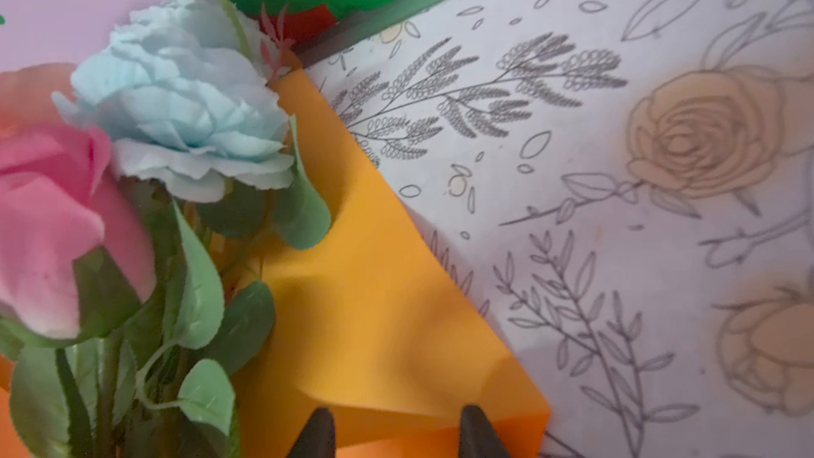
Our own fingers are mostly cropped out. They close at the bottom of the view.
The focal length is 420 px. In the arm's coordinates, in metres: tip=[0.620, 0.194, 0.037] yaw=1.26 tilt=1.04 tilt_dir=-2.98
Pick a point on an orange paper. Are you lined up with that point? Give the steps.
Orange paper: pixel (381, 348)
Spot straight below the gripper: (425, 429)
Gap right in the picture ≈ -0.014 m
Gap up in the picture ≈ 0.018 m
Picture right, in the arm's axes = (cos(yaw), sin(yaw)) = (cos(1.26), sin(1.26)) = (0.306, 0.952)
Picture up, in the arm's axes = (-sin(yaw), cos(yaw)) = (-0.952, 0.306)
Move = gap right · picture right + gap up · picture up = -0.014 · (0.306, 0.952) + 0.018 · (-0.952, 0.306) = (-0.021, -0.008) m
Target = tip + move = (0.620, 0.194) + (-0.021, -0.008) = (0.599, 0.186) m
Distance to move = √((-0.021)² + (-0.008)²) = 0.022 m
Lined up (within 0.02 m)? 0.022 ≥ 0.02, so no
